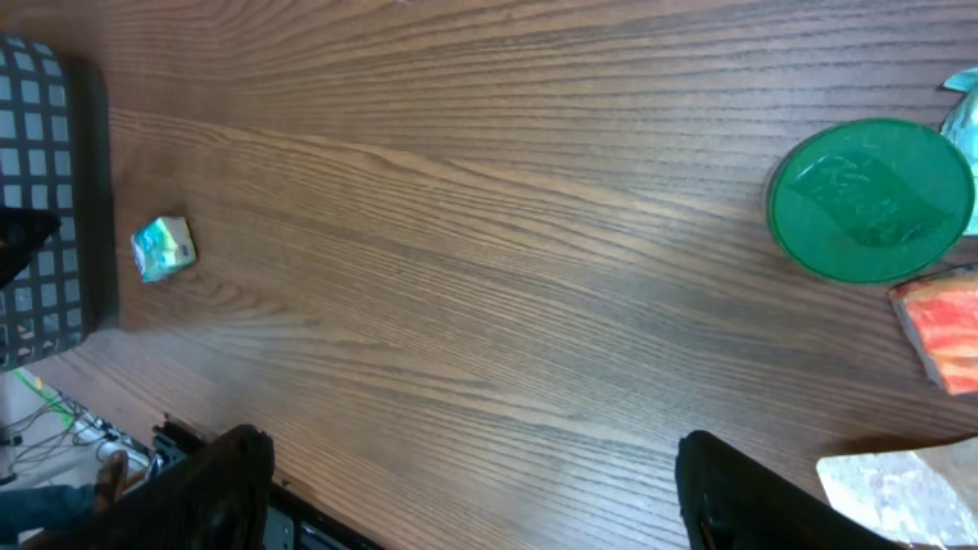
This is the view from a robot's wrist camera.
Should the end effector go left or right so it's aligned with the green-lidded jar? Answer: right
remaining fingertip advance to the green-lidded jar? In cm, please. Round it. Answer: 12 centimeters
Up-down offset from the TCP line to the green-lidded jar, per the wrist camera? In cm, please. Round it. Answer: 2 centimeters up
